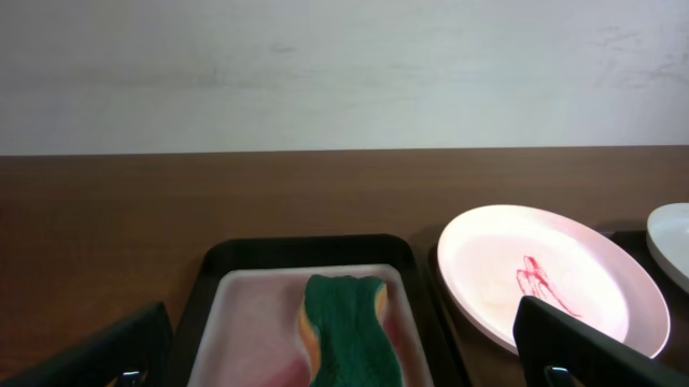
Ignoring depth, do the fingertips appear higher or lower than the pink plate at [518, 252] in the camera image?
The fingertips are lower in the camera image.
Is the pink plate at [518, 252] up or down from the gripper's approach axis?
In the end effector's frame, pointing straight at the pink plate at [518, 252] requires the gripper to move down.
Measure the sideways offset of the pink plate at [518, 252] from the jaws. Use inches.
For the pink plate at [518, 252]: 7.0 inches to the right.
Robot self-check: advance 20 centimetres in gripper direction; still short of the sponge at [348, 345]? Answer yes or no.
no
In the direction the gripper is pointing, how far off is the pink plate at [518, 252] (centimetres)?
22.7 centimetres along the approach axis.
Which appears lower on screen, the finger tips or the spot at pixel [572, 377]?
The spot at pixel [572, 377] is lower in the picture.
